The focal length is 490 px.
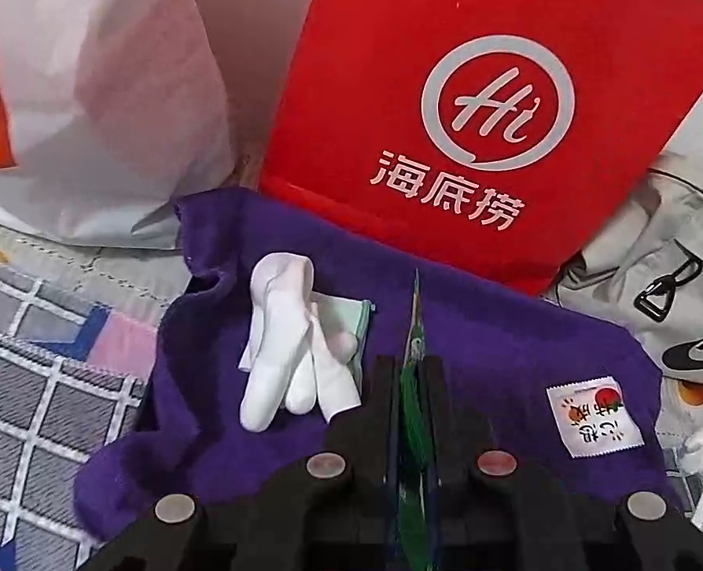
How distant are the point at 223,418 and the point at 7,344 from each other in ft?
0.438

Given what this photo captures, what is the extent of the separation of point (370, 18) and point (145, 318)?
208 mm

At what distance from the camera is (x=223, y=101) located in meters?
0.269

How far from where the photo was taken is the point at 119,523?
0.167 metres

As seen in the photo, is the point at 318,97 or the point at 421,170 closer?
the point at 318,97

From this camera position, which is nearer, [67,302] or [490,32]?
[490,32]

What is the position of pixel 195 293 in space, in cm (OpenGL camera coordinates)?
(-7.8, -0.5, -23.3)

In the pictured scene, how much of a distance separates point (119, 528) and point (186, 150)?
0.650 ft

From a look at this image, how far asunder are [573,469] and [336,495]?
0.279 m

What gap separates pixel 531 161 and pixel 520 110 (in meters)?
0.036

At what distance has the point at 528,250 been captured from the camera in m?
0.318

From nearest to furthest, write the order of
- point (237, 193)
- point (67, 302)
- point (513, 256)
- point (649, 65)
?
point (649, 65), point (67, 302), point (237, 193), point (513, 256)

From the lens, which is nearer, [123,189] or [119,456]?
[119,456]

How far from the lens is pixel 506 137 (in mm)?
254

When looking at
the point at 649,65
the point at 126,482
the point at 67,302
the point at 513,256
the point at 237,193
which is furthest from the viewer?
the point at 513,256

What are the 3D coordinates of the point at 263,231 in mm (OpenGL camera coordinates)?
(-56, 34, -305)

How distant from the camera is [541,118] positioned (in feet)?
0.793

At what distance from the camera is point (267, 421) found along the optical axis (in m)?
0.232

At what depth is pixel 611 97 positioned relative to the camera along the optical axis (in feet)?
0.738

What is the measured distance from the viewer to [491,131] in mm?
253

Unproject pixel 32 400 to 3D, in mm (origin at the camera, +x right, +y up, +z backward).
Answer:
(-171, -64, -212)

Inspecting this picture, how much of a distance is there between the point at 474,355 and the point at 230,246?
0.181 metres

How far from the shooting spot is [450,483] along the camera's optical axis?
77mm
